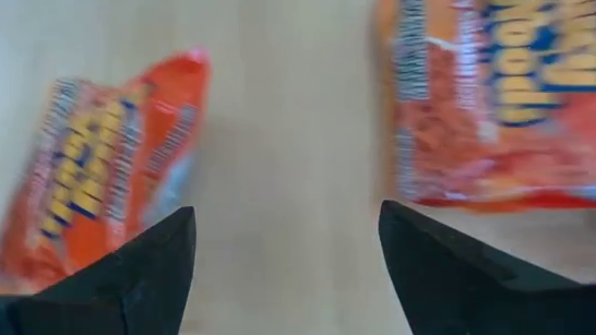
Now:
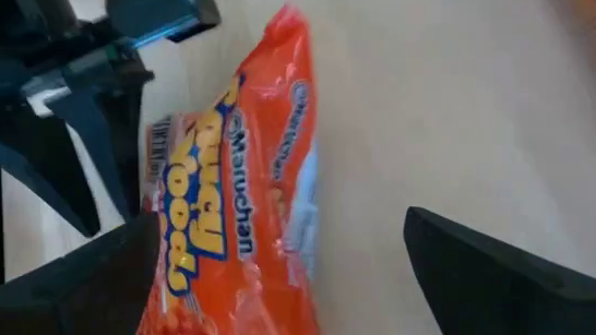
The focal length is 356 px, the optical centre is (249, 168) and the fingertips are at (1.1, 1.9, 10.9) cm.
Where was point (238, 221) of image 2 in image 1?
[112, 195]
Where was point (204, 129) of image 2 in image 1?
[108, 114]
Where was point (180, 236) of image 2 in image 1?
[65, 192]
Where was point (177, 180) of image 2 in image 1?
[72, 144]
